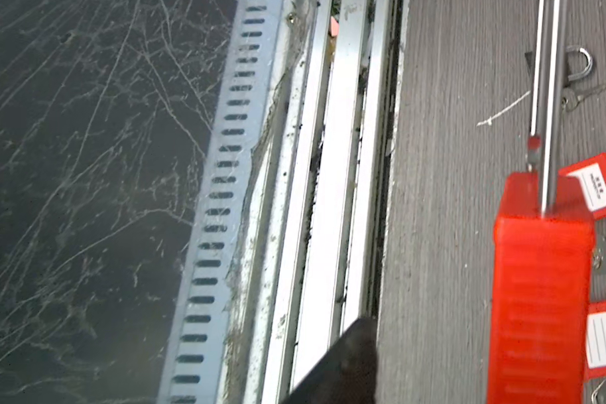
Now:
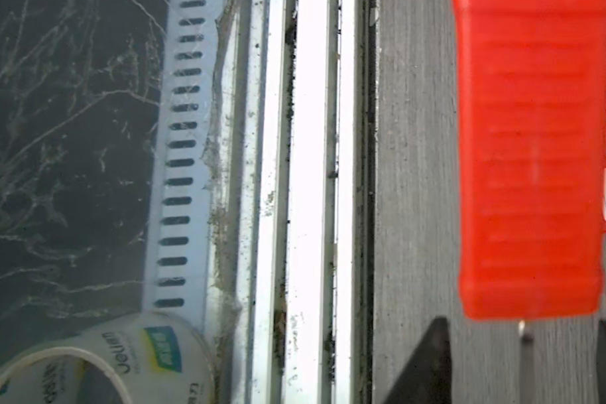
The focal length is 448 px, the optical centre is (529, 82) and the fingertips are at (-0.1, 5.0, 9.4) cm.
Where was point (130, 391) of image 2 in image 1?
out of view
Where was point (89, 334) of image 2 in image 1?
out of view
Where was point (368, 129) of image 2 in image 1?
[376, 255]
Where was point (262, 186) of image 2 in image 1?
[276, 309]
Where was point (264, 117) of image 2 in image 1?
[284, 241]
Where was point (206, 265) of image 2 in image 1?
[217, 385]
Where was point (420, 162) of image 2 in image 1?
[422, 293]
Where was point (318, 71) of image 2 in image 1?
[337, 199]
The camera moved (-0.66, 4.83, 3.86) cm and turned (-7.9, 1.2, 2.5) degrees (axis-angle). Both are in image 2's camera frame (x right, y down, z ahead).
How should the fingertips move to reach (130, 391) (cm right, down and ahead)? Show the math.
In image 1: out of view, so can't triangulate
Depth ~ 21.4 cm
Right of the camera ~ -19.1 cm
Down from the camera ~ 13.9 cm
Offset = (right, down, depth) - fingertips = (-19.1, 13.9, 21.4) - (-0.1, 5.0, 9.4) = (-19.0, 8.9, 12.0) cm
Between the fingers? no
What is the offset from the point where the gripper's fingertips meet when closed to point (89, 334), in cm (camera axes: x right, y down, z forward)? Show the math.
In image 1: out of view, so can't triangulate
Depth ~ 22.7 cm
Right of the camera ~ -22.3 cm
Down from the camera ~ 12.0 cm
Offset = (right, down, depth) - fingertips = (-22.3, 12.0, 22.7) - (-0.1, 5.0, 9.4) = (-22.2, 7.0, 13.3) cm
Between the fingers? no
